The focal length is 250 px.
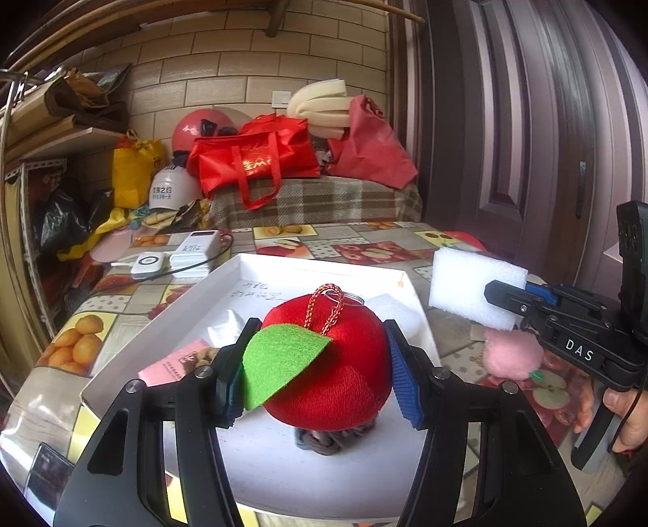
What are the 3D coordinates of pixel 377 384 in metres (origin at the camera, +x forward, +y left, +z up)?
(0.088, -0.022, -0.046)

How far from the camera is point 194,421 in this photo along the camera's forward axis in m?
0.052

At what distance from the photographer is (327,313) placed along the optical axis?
0.104 meters

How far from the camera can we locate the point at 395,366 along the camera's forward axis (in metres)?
0.093

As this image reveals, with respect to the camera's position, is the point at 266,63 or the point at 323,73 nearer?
the point at 266,63

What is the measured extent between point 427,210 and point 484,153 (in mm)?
349

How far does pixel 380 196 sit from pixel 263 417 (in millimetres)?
783

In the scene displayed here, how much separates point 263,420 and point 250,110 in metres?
1.119

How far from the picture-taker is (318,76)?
919mm

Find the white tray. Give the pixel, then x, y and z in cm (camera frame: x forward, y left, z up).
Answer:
(324, 266), at (34.4, -0.6, 0.1)

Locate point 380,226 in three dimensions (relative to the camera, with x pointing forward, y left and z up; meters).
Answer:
(0.705, -0.177, 0.117)

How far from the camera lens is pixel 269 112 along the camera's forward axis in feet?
3.058

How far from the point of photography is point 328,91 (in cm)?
71.2

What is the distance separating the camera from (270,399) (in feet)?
0.279

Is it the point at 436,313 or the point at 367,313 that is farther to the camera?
the point at 436,313

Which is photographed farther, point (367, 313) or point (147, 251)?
point (147, 251)

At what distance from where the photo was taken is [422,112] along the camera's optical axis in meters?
0.811

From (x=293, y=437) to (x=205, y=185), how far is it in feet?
2.374
